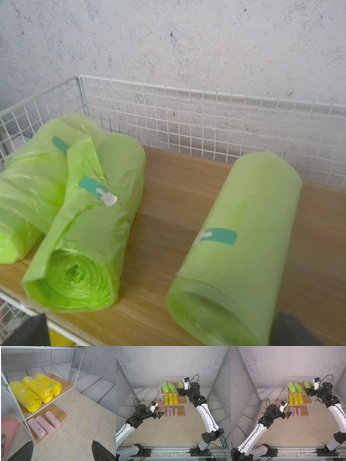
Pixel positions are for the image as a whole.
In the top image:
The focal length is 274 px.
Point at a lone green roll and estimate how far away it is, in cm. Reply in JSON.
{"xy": [237, 257], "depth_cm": 14.5}
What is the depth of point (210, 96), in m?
0.411
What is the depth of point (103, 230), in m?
0.157
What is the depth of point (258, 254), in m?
0.149
